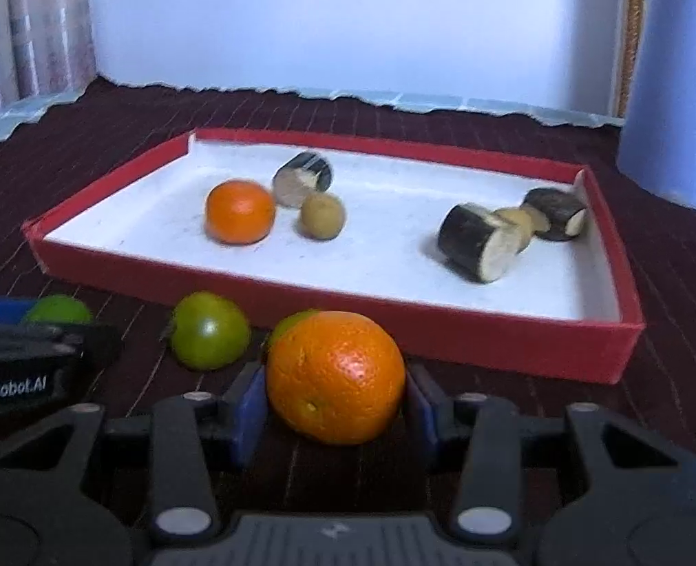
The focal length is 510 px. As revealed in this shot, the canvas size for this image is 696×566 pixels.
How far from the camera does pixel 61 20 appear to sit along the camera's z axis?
105.9 centimetres

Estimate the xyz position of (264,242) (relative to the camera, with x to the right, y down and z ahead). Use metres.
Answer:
(-0.052, -0.025, 0.315)

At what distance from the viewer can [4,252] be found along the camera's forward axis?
30.3 cm

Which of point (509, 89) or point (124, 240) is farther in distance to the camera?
point (509, 89)

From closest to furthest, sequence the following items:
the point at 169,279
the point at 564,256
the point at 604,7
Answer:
1. the point at 169,279
2. the point at 564,256
3. the point at 604,7

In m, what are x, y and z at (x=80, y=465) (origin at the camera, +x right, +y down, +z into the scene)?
(-0.040, 0.028, 0.067)

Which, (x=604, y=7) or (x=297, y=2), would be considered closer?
(x=604, y=7)

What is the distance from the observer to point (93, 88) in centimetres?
75.4

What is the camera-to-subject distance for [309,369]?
130mm

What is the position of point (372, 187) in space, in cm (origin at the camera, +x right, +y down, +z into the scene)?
(1.9, -7.0, 37.8)

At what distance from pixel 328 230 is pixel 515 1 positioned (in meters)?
0.703

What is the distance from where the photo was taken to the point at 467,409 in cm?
9.9

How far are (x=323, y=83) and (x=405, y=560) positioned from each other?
1013mm

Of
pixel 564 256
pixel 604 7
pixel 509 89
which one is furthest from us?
pixel 509 89

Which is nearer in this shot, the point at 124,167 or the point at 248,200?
the point at 248,200

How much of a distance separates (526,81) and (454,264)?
68.6 cm

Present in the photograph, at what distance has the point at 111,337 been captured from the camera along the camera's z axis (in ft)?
0.613

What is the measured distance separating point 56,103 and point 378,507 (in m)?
0.856

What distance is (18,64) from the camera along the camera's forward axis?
975mm

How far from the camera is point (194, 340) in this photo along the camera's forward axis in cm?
20.4

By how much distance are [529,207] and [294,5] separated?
805 millimetres

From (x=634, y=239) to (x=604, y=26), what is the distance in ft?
2.007

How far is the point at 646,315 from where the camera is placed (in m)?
0.245
